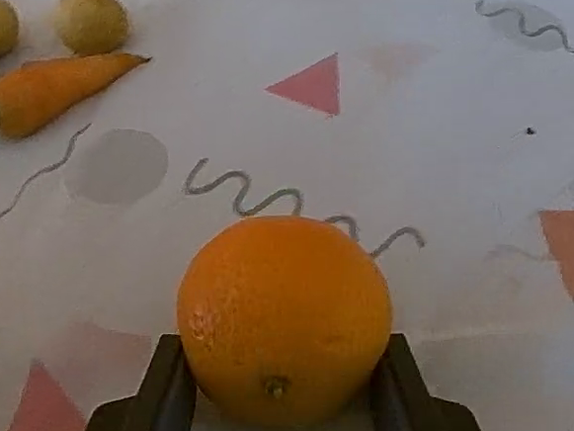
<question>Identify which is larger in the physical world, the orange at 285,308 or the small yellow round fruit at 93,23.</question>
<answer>orange</answer>
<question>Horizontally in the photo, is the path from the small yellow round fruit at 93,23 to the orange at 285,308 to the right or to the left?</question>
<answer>right</answer>
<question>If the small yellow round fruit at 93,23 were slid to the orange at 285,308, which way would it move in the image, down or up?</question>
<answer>down</answer>
